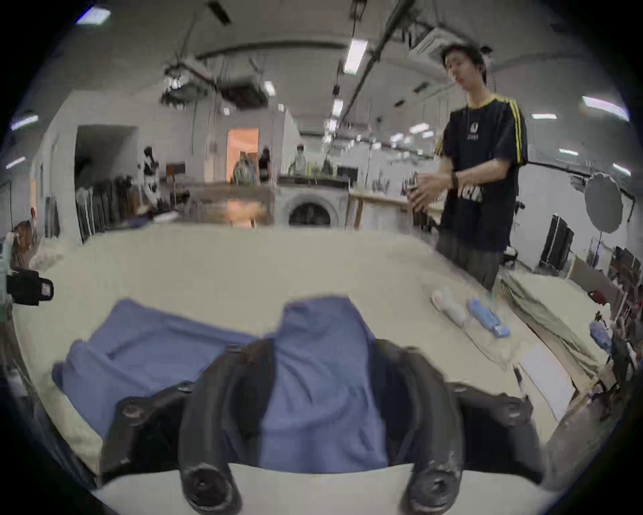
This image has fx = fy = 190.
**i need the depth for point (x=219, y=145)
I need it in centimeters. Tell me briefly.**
About 514.5 cm.

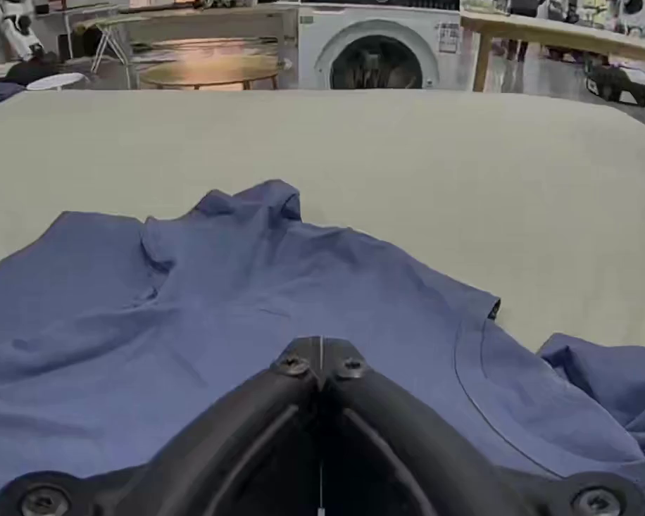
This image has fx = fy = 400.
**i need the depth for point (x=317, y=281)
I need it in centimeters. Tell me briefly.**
About 35.4 cm.

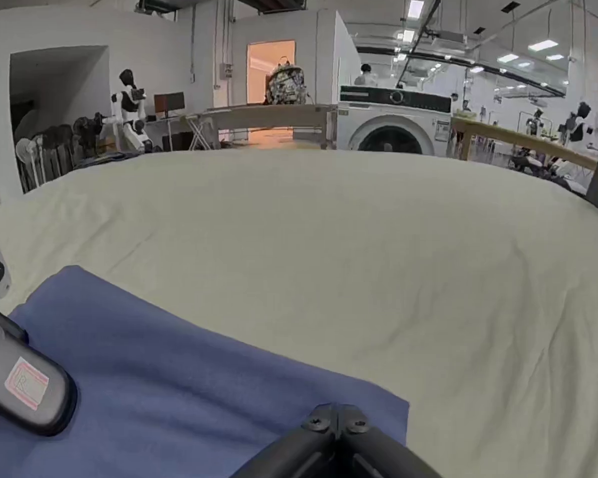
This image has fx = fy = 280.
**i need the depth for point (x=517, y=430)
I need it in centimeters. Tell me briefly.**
About 10.1 cm.

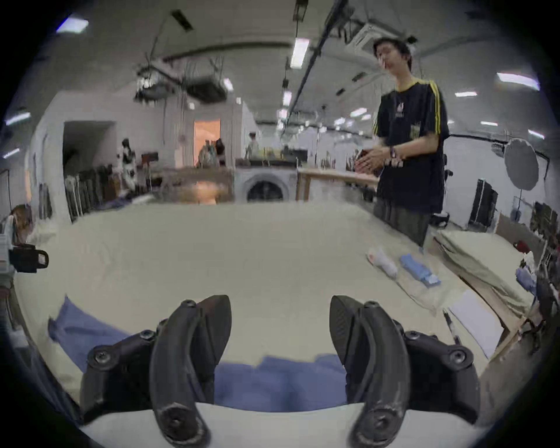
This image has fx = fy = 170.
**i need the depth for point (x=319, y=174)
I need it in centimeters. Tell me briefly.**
About 150.4 cm.

